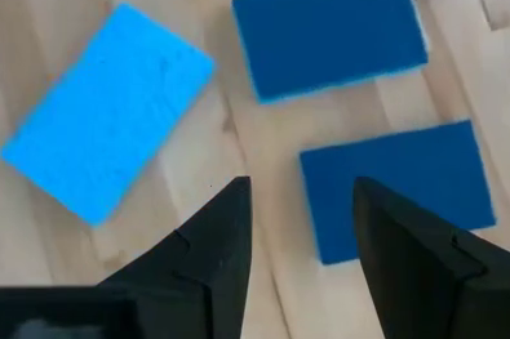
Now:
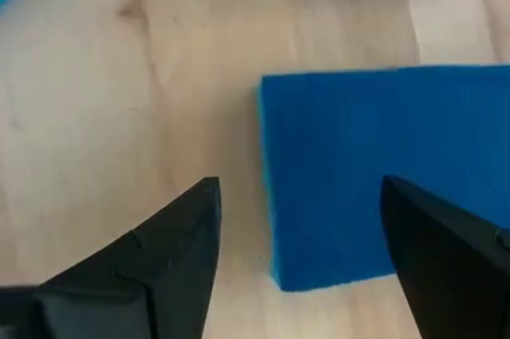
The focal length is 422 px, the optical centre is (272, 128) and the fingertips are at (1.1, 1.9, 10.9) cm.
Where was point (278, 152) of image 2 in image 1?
[313, 194]
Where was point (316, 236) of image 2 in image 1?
[339, 234]
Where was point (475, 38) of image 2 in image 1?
[425, 110]
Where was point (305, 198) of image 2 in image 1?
[331, 215]
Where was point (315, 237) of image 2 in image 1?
[339, 234]
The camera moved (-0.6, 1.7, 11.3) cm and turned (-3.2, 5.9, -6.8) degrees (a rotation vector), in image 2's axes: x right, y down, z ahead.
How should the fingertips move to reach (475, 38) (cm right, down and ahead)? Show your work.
Match in image 1: (425, 110)
Lens distortion: small
Corrected for the turn = (425, 110) rotated by (3.2, -5.9, 6.8) degrees = (380, 103)
Shift in x = 380 - 475 = -95 px
Pixels from centre = 380 - 272 = 108 px
Depth = (focal length * move right - pixels from centre * move ahead) / shift = (422 * (-0.6) - 108 * 11.3) / (-95) = (-253.2 - 1220.4) / (-95) = -1473.6 / (-95) = 15.5 cm
Right of the camera = (x - centre x) * depth / focal length = (475 - 272) * 15.5 / 422 = 7.5 cm
Down from the camera = (y - centre y) * depth / focal length = (38 - 128) * 15.5 / 422 = -3.3 cm
From the fingertips = (right, down, depth) - fingertips = (7.5, -3.3, 15.5) - (1.1, 1.9, 10.9) = (6.4, -5.2, 4.6) cm
Would closing now pinch that exact spot? no
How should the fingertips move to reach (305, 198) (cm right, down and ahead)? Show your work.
Match in image 1: (331, 215)
Lens distortion: small
Corrected for the turn = (331, 215) rotated by (3.2, -5.9, 6.8) degrees = (278, 194)
Shift in x = 278 - 305 = -27 px
Pixels from centre = 278 - 272 = 6 px
Depth = (focal length * move right - pixels from centre * move ahead) / shift = (422 * (-0.6) - 6 * 11.3) / (-27) = (-253.2 - 67.8) / (-27) = -321 / (-27) = 11.9 cm
Right of the camera = (x - centre x) * depth / focal length = (305 - 272) * 11.9 / 422 = 0.9 cm
Down from the camera = (y - centre y) * depth / focal length = (198 - 128) * 11.9 / 422 = 2.0 cm
From the fingertips = (right, down, depth) - fingertips = (0.9, 2.0, 11.9) - (1.1, 1.9, 10.9) = (-0.2, 0.1, 1.0) cm
Would closing now pinch that exact spot? maybe
